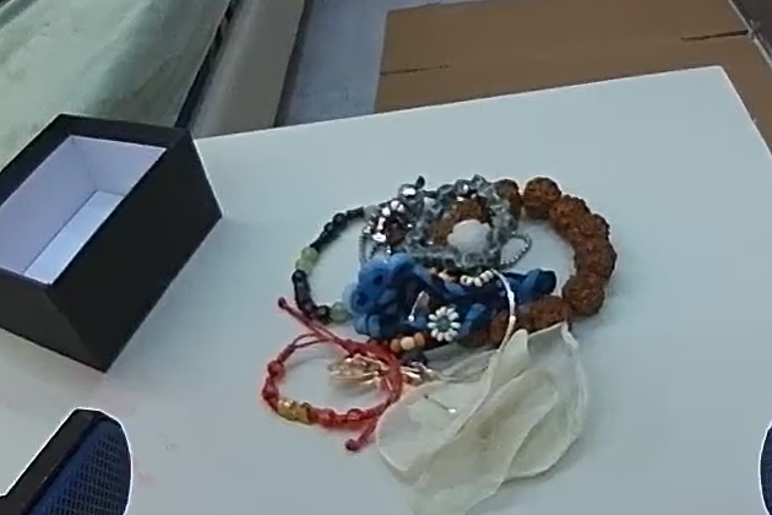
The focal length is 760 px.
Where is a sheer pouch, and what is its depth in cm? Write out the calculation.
Position in the image: (495, 437)
Opposite edges: (396, 477), (583, 368)
Span in the image = √((583 - 396)² + (477 - 368)²) = 216 px
Physical span ≈ 8.2 cm
Depth = focal length × physical span / span in the image = 760 × 8.2 / 216 = 28.9 cm
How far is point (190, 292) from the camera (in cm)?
35.4
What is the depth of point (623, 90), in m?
0.422
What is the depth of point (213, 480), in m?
0.273
